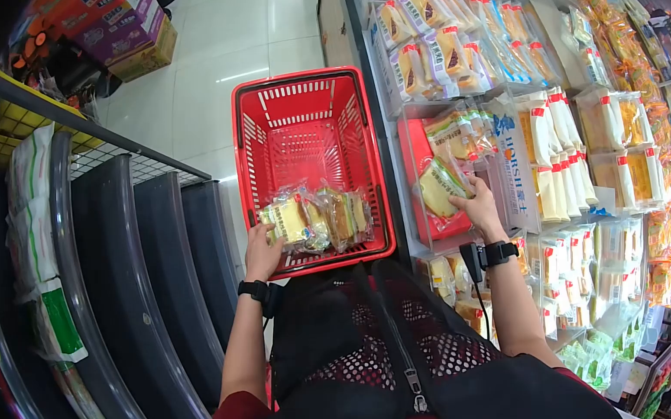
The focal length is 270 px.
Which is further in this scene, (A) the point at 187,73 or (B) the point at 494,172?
(A) the point at 187,73

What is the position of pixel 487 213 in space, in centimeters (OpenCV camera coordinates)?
(24.9, 0.5, 38.7)

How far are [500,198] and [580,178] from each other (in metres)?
0.200

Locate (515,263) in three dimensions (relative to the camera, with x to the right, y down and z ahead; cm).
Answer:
(27.8, 8.3, 34.0)

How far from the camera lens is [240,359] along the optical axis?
1.162 ft

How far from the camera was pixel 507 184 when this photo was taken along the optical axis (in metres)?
0.479

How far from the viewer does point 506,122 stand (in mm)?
439

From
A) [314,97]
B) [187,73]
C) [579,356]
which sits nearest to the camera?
[579,356]

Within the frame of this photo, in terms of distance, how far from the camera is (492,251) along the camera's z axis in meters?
0.370

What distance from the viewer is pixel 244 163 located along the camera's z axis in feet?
1.955

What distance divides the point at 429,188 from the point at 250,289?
1.276 ft

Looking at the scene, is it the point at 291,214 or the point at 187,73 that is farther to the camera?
the point at 187,73

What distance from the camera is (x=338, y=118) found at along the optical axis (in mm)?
824

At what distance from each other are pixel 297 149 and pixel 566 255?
81.5 cm

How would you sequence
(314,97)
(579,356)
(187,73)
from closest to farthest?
(579,356) → (314,97) → (187,73)

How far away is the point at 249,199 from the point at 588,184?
0.773m

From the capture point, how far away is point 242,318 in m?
0.405

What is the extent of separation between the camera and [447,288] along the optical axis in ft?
1.529

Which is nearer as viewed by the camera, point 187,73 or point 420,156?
point 420,156

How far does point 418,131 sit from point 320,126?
387 mm

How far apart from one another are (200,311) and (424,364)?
0.891 metres

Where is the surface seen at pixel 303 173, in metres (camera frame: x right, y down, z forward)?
(-0.105, -0.115, 0.850)

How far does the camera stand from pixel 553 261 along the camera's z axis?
384 millimetres
